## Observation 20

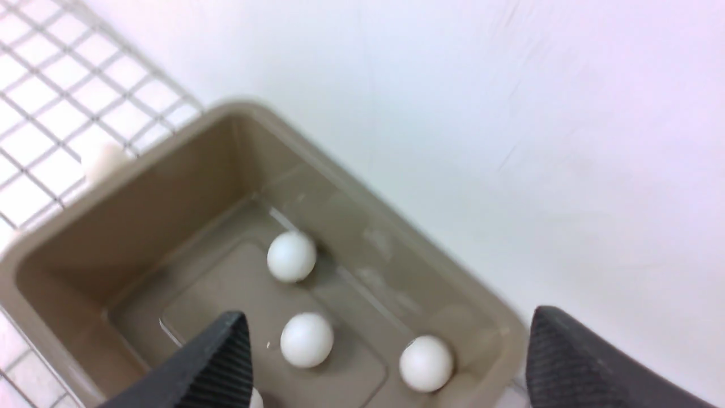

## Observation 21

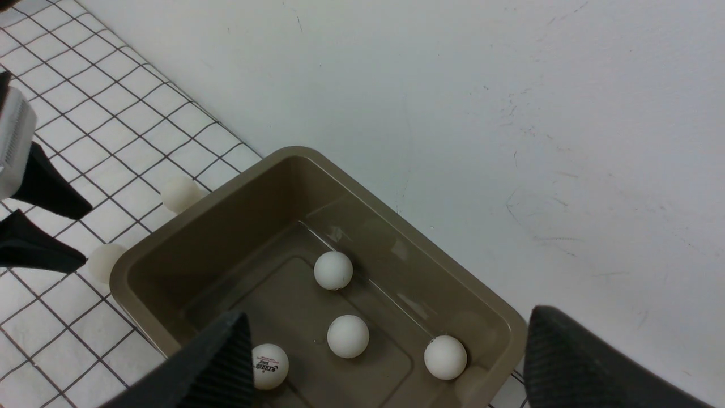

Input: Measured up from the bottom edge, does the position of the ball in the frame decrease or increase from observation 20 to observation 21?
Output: Increase.
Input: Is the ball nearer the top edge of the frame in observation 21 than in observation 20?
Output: Yes.
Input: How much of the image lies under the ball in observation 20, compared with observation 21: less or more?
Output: Less.
